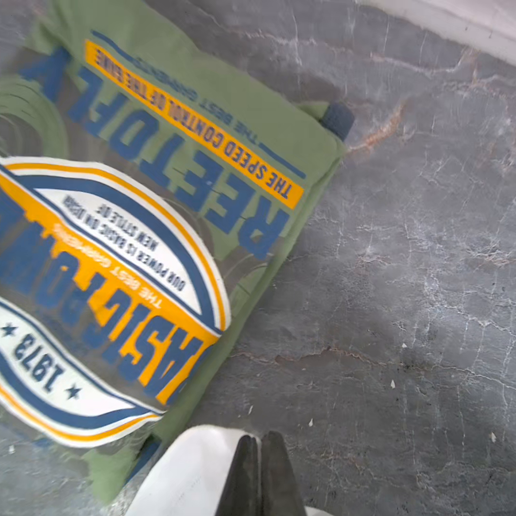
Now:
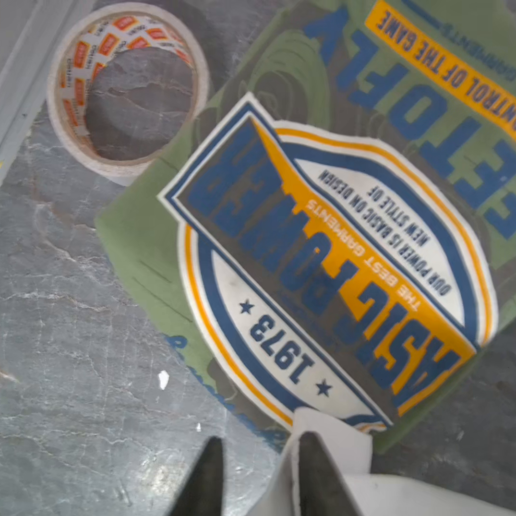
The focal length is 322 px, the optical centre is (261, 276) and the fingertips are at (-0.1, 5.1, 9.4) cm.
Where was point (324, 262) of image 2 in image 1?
[76, 277]
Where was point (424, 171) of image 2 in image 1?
[147, 185]
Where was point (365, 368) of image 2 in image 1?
[113, 366]
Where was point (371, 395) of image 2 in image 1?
[120, 390]
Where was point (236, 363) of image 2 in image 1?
[1, 383]
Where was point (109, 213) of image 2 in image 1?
out of view
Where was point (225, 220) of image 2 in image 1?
out of view
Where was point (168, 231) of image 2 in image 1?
out of view
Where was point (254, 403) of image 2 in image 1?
[19, 418]
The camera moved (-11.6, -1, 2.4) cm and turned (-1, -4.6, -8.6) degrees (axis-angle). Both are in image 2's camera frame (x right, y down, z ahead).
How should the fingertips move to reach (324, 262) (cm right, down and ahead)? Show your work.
In image 1: (76, 277)
Lens distortion: small
With the camera's turn undone = (76, 277) rotated by (1, 4.6, 8.6) degrees = (111, 247)
Disparity in x = 111 − 324 = -213 px
Pixels from centre = 111 − 261 = -150 px
Depth = (focal length × move right − pixels from centre × move ahead) / disparity = (322 × (-11.6) − (-150) × 2.4) / (-213) = (-3735.2 − (-360)) / (-213) = -3375.2 / (-213) = 15.8 cm
Right of the camera = (x − centre x) × depth / focal length = (324 − 261) × 15.8 / 322 = 3.1 cm
Down from the camera = (y − centre y) × depth / focal length = (262 − 276) × 15.8 / 322 = -0.7 cm
Offset = (right, down, depth) − fingertips = (3.1, -0.7, 15.8) − (-0.1, 5.1, 9.4) = (3.2, -5.8, 6.4) cm
Between the fingers? no
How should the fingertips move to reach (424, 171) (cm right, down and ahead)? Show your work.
In image 1: (147, 185)
Lens distortion: small
With the camera's turn undone = (147, 185) rotated by (1, 4.6, 8.6) degrees = (190, 167)
Disparity in x = 190 − 424 = -234 px
Pixels from centre = 190 − 261 = -71 px
Depth = (focal length × move right − pixels from centre × move ahead) / disparity = (322 × (-11.6) − (-71) × 2.4) / (-234) = (-3735.2 − (-170.4)) / (-234) = -3564.8 / (-234) = 15.2 cm
Right of the camera ≈ 7.7 cm
Down from the camera ≈ -4.6 cm
Offset = (right, down, depth) − fingertips = (7.7, -4.6, 15.2) − (-0.1, 5.1, 9.4) = (7.8, -9.7, 5.8) cm
Between the fingers? no
